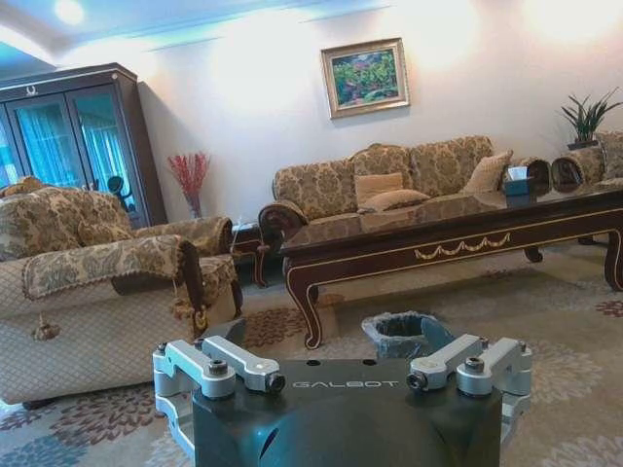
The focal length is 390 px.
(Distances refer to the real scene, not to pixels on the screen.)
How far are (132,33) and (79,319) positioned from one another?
3.165m

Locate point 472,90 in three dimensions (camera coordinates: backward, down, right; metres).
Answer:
(-3.790, -1.472, 1.578)

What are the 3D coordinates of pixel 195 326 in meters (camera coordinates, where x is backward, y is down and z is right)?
(-1.682, 0.384, -0.520)

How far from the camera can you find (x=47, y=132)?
3426mm

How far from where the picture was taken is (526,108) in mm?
3821

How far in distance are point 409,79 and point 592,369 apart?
125.66 inches

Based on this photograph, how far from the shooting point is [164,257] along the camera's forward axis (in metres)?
1.479

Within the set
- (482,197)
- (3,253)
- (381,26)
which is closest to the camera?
(3,253)

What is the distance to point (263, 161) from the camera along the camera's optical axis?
12.575ft

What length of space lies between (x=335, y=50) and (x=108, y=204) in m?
2.577

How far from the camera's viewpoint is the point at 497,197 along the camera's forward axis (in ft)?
7.066

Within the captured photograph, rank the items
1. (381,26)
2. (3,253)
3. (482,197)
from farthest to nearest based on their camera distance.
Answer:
1. (381,26)
2. (482,197)
3. (3,253)

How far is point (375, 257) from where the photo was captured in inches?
70.70

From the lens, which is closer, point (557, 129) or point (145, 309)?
point (145, 309)

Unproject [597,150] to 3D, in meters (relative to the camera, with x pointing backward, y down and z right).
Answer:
(-2.647, -0.618, 1.972)

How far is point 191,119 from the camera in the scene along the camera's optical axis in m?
3.768

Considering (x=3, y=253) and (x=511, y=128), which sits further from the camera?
(x=511, y=128)

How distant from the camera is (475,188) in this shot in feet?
10.775

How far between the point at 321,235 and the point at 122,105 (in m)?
2.507

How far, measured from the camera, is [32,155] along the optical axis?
136.19 inches

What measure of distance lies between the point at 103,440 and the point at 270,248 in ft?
6.183

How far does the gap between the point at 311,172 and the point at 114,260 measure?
2349 millimetres
